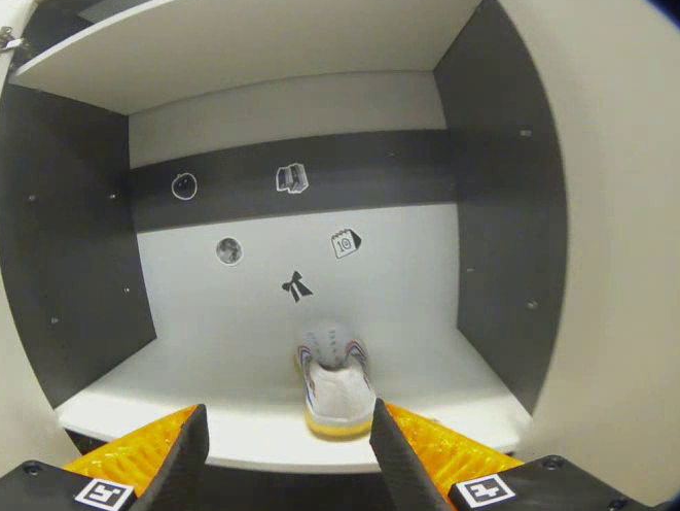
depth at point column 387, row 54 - 36.2 cm
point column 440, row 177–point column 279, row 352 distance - 36.0 cm
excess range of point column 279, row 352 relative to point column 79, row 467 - 36.6 cm
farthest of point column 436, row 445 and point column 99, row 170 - Point column 99, row 170
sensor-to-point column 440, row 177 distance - 44.6 cm
